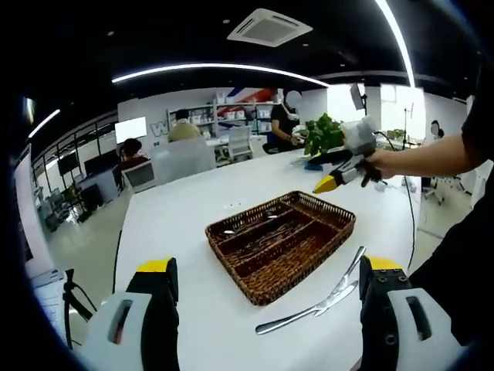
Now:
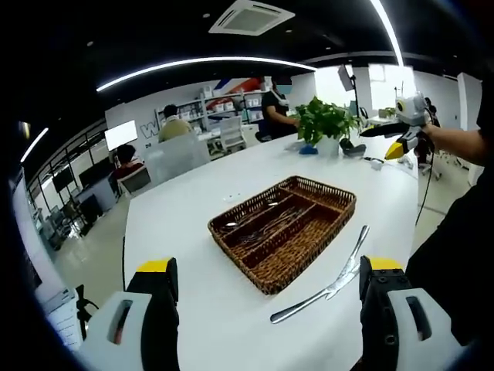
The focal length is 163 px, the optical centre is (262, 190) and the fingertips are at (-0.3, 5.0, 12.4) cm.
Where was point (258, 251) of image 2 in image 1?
[251, 261]
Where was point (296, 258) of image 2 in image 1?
[289, 272]
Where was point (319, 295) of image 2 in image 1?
[307, 312]
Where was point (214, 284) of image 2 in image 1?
[205, 288]
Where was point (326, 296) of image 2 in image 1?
[315, 313]
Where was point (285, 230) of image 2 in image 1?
[281, 244]
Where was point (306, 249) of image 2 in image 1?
[299, 264]
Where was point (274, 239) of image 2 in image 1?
[269, 251]
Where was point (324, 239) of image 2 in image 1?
[319, 256]
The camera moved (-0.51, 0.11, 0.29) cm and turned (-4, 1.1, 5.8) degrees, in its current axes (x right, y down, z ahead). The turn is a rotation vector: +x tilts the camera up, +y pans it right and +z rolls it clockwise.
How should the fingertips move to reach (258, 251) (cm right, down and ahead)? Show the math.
Match in image 1: (251, 261)
Lens distortion: small
Corrected for the turn = (251, 261) rotated by (4, -1.1, -5.8) degrees = (255, 249)
Parallax in x = 255 − 258 = -3 px, too small to triangulate
Depth by eye ≈ 32.7 cm
Right of the camera ≈ -0.9 cm
Down from the camera ≈ 12.9 cm
Offset = (right, down, depth) − fingertips = (-0.9, 12.9, 32.7) − (-0.3, 5.0, 12.4) = (-0.6, 7.9, 20.3) cm
Between the fingers? no
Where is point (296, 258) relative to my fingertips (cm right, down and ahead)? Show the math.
Match in image 1: (289, 272)
Lens distortion: small
Corrected for the turn = (289, 272) rotated by (4, -1.1, -5.8) degrees = (292, 255)
Parallax in x = 292 − 296 = -4 px, too small to triangulate
Depth by eye ≈ 32.0 cm
Right of the camera ≈ 7.3 cm
Down from the camera ≈ 14.5 cm
Offset = (right, down, depth) − fingertips = (7.3, 14.5, 32.0) − (-0.3, 5.0, 12.4) = (7.6, 9.5, 19.6) cm
Between the fingers? no
